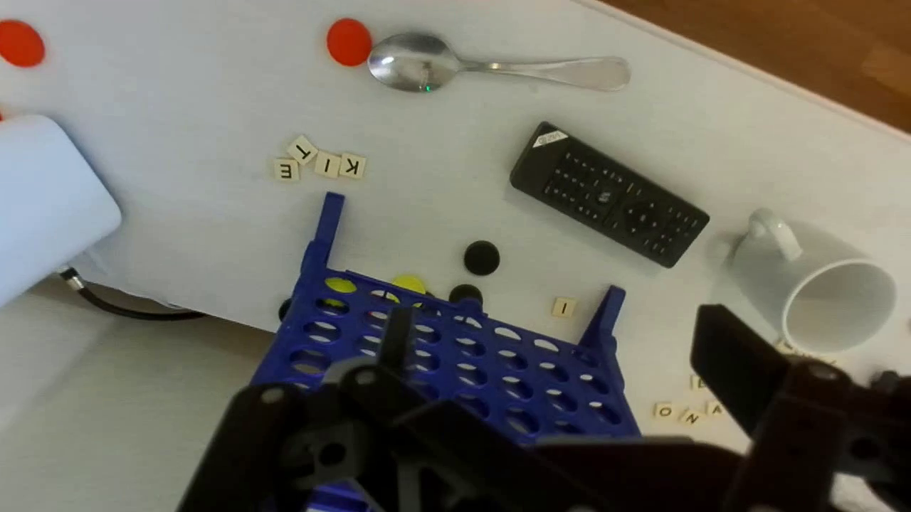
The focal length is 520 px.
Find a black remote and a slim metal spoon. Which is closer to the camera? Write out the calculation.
Black remote: at (608, 196), depth ≈ 41.5 cm
Slim metal spoon: at (416, 62), depth ≈ 37.3 cm
Compare the depths: 37.3 < 41.5
Answer: slim metal spoon
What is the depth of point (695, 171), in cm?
43.2
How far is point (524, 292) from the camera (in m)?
0.484
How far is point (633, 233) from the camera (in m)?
0.430
